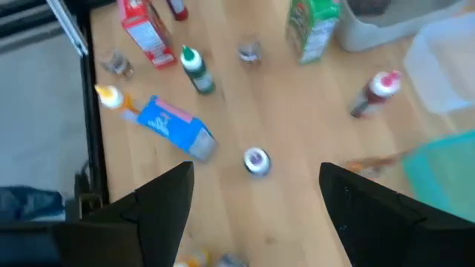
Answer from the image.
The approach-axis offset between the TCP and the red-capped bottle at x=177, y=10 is 16.4 inches.
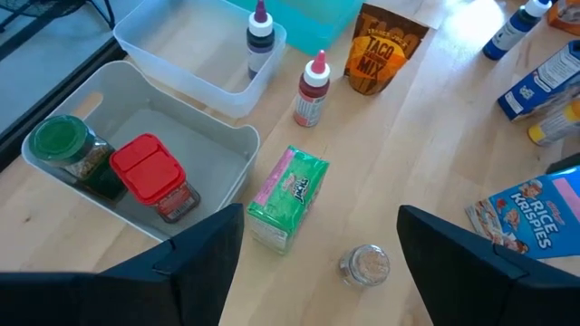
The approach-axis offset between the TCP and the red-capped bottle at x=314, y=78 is 9.1 inches.
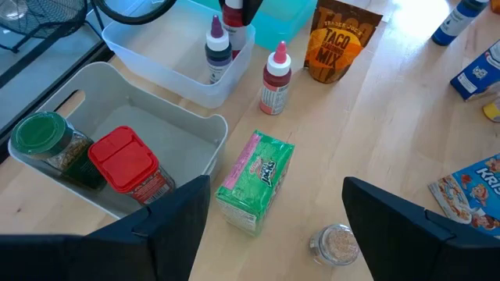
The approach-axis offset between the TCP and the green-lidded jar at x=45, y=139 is 4.4 inches.
